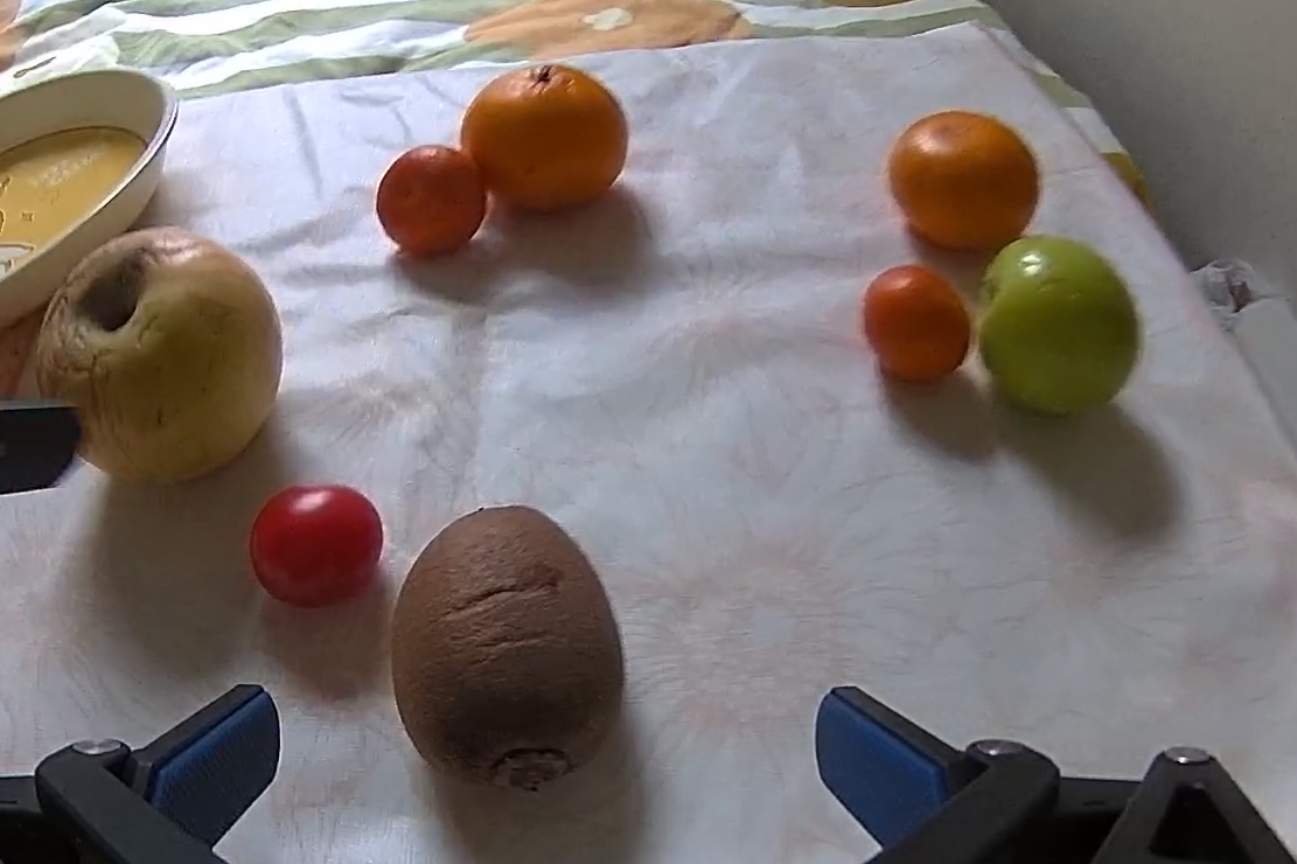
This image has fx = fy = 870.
Pretend the robot grabs the white cloth at pixel (706, 426) and brings it to the green apple. Does the gripper carry it left or right in the frame?
Answer:
right
Given that the red cherry tomato at pixel (315, 545) won't move, must the green apple go left or right to reach it?
Answer:
left
Quick check: is the red cherry tomato at pixel (315, 545) more than 2 cm wide? Return a boolean.
Answer:
true
